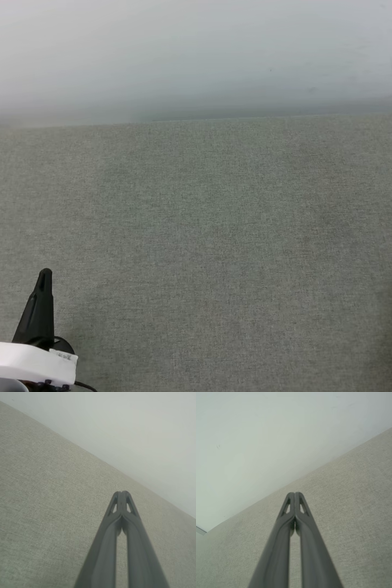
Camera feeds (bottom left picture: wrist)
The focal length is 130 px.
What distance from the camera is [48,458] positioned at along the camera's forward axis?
0.974 feet

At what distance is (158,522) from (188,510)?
22.15 inches

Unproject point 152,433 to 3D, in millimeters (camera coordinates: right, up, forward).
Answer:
(225, 240, 521)

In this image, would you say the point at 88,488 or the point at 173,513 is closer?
the point at 88,488

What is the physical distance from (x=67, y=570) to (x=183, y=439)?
0.613m

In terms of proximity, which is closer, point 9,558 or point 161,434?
point 9,558

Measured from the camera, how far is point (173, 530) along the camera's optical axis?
0.334 meters

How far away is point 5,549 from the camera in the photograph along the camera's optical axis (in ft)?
0.537

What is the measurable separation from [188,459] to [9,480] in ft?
2.143

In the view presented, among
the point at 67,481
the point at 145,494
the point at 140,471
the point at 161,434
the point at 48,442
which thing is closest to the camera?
the point at 67,481

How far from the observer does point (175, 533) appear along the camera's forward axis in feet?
1.080

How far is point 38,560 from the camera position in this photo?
0.555 feet

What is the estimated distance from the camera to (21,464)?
251 mm

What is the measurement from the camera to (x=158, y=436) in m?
0.523

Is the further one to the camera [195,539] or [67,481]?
[195,539]

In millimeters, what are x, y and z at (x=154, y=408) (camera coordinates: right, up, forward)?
(216, 314, 469)

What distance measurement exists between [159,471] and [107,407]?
14.39 inches

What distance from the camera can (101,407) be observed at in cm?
51.0

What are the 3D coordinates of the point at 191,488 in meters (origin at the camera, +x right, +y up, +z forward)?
(0.506, 0.004, 0.642)

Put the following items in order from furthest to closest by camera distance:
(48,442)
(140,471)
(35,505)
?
(140,471)
(48,442)
(35,505)

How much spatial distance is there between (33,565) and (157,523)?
0.895 ft

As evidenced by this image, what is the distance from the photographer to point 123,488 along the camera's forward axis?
14.06 inches

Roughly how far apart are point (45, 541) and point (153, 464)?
56.1 cm
